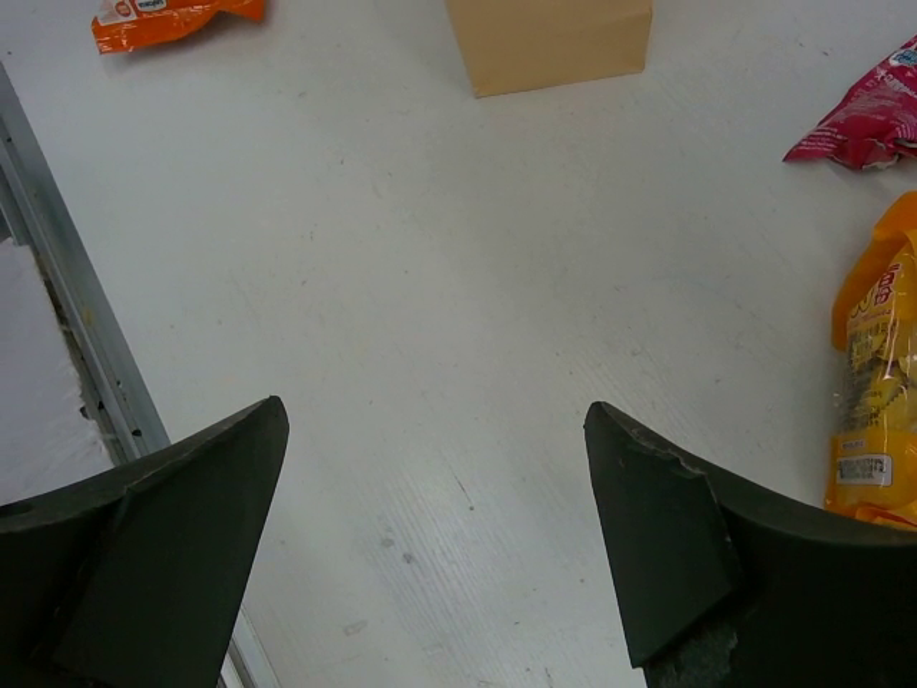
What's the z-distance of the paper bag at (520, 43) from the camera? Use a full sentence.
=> Judging by eye, the paper bag is 13.0in from the camera.
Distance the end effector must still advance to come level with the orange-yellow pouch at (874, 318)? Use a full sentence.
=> The approach-axis offset between the TCP and the orange-yellow pouch at (874, 318) is 3.8in.
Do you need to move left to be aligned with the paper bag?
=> no
